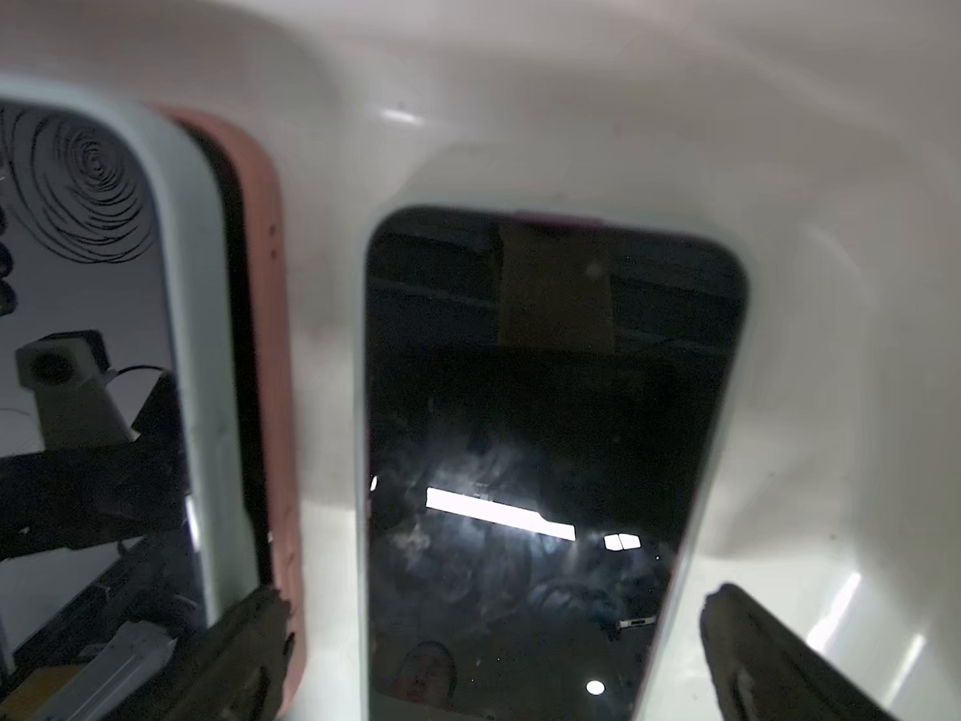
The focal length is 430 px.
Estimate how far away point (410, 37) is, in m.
0.074
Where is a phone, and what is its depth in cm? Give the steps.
Location: (547, 445)
Edges: (367, 477), (701, 477)
Size in the image = 701 - 367 = 334 px
Actual size ≈ 7.7 cm
Distance from the camera = focal length · actual size / size in the image = 430 · 7.7 / 334 = 9.9 cm
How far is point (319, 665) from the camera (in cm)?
12.8
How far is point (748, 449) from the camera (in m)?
0.095
